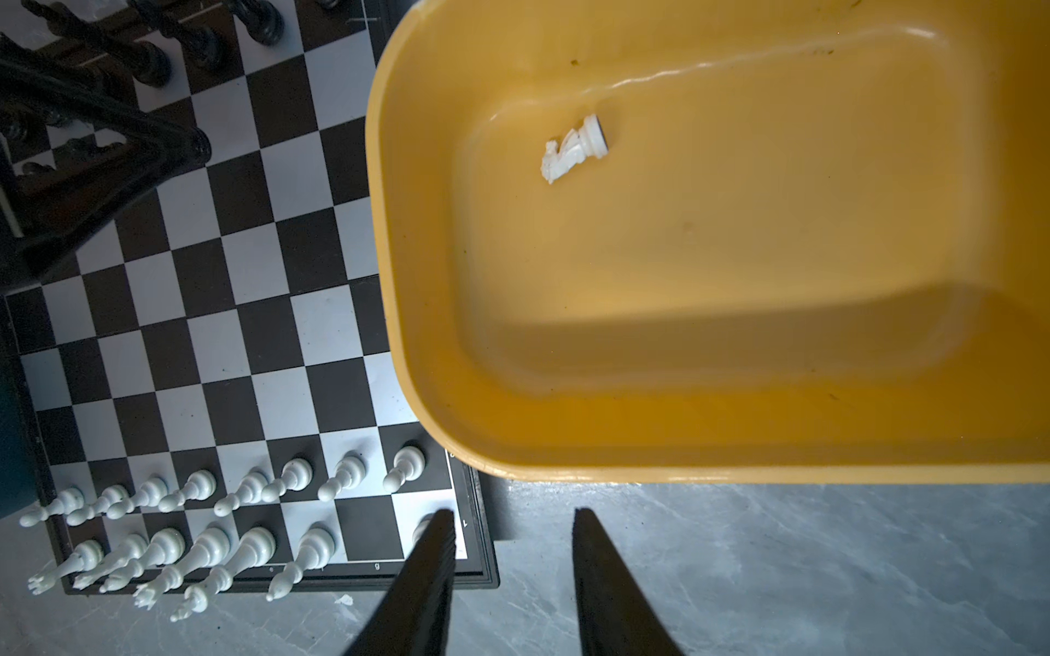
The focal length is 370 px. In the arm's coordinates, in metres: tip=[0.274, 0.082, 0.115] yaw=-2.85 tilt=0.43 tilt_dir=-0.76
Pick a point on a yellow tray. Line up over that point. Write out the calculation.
Yellow tray: at (763, 302)
Where the gripper would land: (534, 454)
Gap right in the picture ≈ 0.096 m
Gap up in the picture ≈ 0.049 m
Picture right, in the arm's axes = (cos(yaw), sin(yaw)) = (cos(-2.85), sin(-2.85)) = (-0.958, -0.287)
Picture up, in the arm's axes = (-sin(yaw), cos(yaw)) = (0.287, -0.958)
Move = gap right × picture right + gap up × picture up = 0.096 × (-0.958, -0.287) + 0.049 × (0.287, -0.958) = (-0.078, -0.074) m
Goal = tip + move = (0.274, 0.082) + (-0.078, -0.074) = (0.196, 0.008) m
Distance to move = √((-0.078)² + (-0.074)²) = 0.108 m
Lined up before the move (within 0.02 m)? 0.108 ≥ 0.02, so no
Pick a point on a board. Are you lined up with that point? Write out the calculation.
Board: at (198, 343)
Where the gripper would land: (534, 454)
Gap right in the picture ≈ -0.201 m
Gap up in the picture ≈ 0.026 m
Picture right, in the arm's axes = (cos(yaw), sin(yaw)) = (cos(-2.85), sin(-2.85)) = (-0.958, -0.287)
Picture up, in the arm's axes = (-sin(yaw), cos(yaw)) = (0.287, -0.958)
Move = gap right × picture right + gap up × picture up = -0.201 × (-0.958, -0.287) + 0.026 × (0.287, -0.958) = (0.200, 0.033) m
Goal = tip + move = (0.274, 0.082) + (0.200, 0.033) = (0.474, 0.115) m
Distance to move = √(0.200² + 0.033²) = 0.203 m
Lined up (within 0.02 m)? 0.203 ≥ 0.02, so no
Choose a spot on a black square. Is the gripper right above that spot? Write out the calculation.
Black square: at (340, 392)
Where the gripper would land: (534, 454)
Gap right in the picture ≈ -0.111 m
Gap up in the picture ≈ 0.003 m
Picture right, in the arm's axes = (cos(yaw), sin(yaw)) = (cos(-2.85), sin(-2.85)) = (-0.958, -0.287)
Picture up, in the arm's axes = (-sin(yaw), cos(yaw)) = (0.287, -0.958)
Move = gap right × picture right + gap up × picture up = -0.111 × (-0.958, -0.287) + 0.003 × (0.287, -0.958) = (0.107, 0.029) m
Goal = tip + move = (0.274, 0.082) + (0.107, 0.029) = (0.381, 0.111) m
Distance to move = √(0.107² + 0.029²) = 0.111 m
Lined up (within 0.02 m)? 0.111 ≥ 0.02, so no
